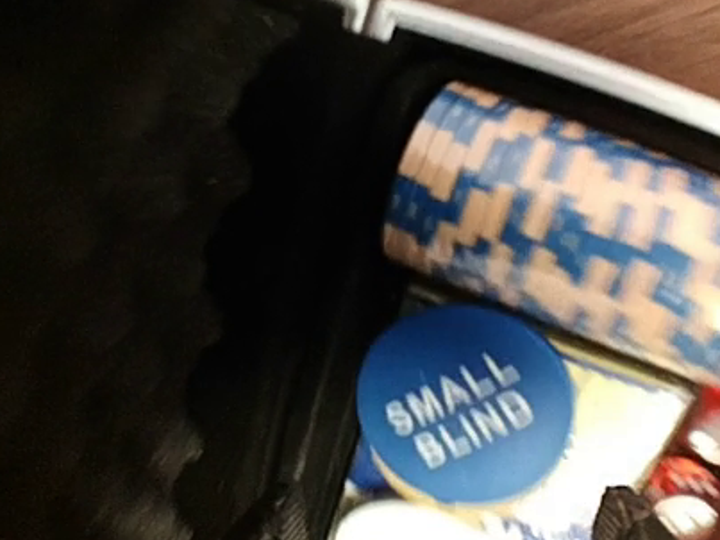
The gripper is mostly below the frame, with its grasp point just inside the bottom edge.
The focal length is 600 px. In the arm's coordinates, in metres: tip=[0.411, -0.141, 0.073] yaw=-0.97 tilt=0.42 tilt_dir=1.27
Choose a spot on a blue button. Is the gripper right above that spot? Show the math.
Blue button: at (465, 394)
Going straight down, the gripper lands at: (485, 441)
Error right in the image ≈ -0.005 m
Error up in the image ≈ 0.011 m
Image right, in the arm's axes = (cos(yaw), sin(yaw)) = (cos(-0.97), sin(-0.97)) = (0.565, -0.825)
Image up, in the arm's axes = (-sin(yaw), cos(yaw)) = (0.825, 0.565)
Move = error right × image right + error up × image up = -0.005 × (0.565, -0.825) + 0.011 × (0.825, 0.565) = (0.006, 0.010) m
Target = tip + move = (0.411, -0.141) + (0.006, 0.010) = (0.417, -0.131) m
Distance to move = √(0.006² + 0.010²) = 0.012 m
Lined up (within 0.02 m)? 0.012 < 0.02, so yes
